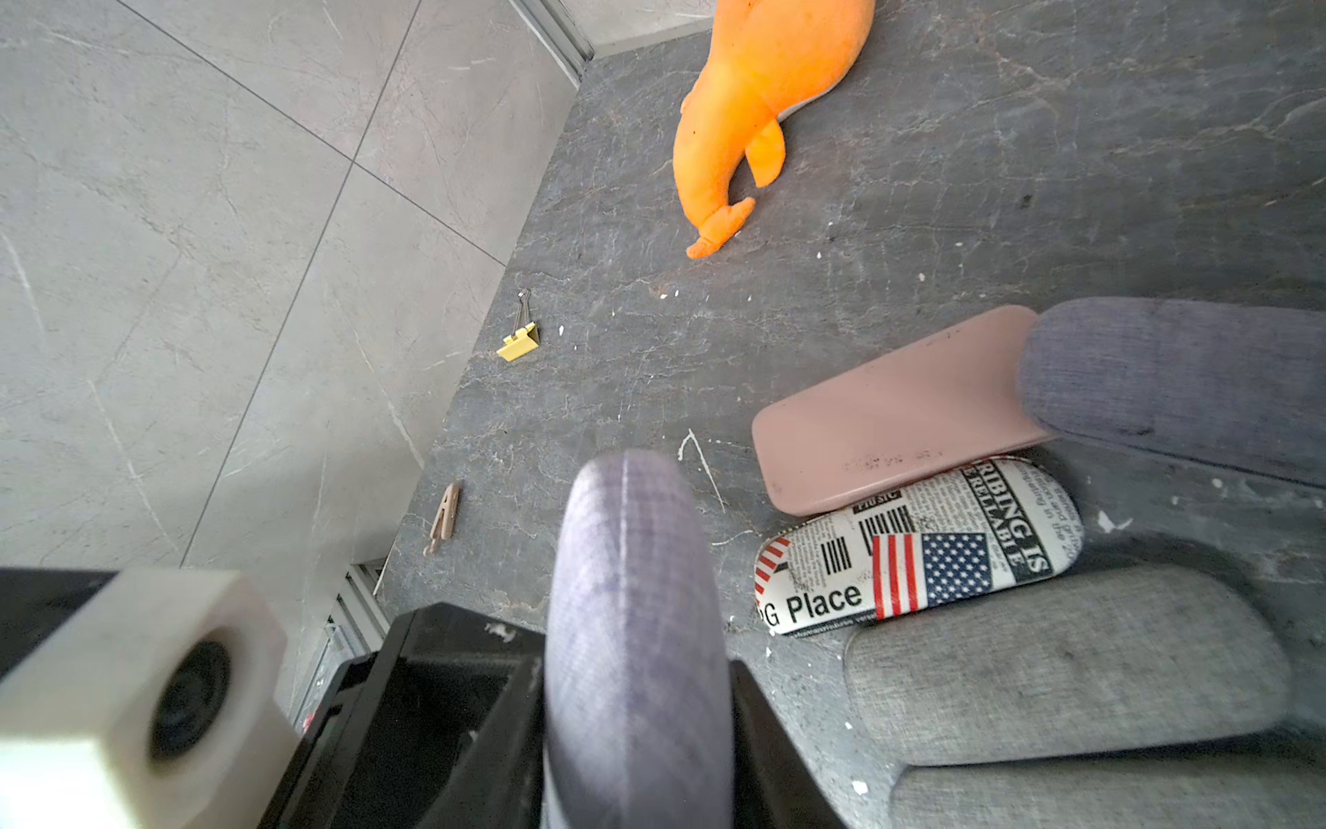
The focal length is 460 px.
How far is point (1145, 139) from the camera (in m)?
0.255
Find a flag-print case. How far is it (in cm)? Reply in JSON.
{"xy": [917, 553], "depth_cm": 24.0}
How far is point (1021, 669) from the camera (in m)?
0.208
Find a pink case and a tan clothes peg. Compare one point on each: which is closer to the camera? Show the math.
Pink case: pixel (898, 424), depth: about 26.5 cm
Tan clothes peg: pixel (445, 517), depth: about 52.6 cm
Depths: 26.5 < 52.6
Closer: pink case
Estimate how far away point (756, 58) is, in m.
0.342
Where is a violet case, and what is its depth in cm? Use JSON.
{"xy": [1177, 380], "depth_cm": 18.7}
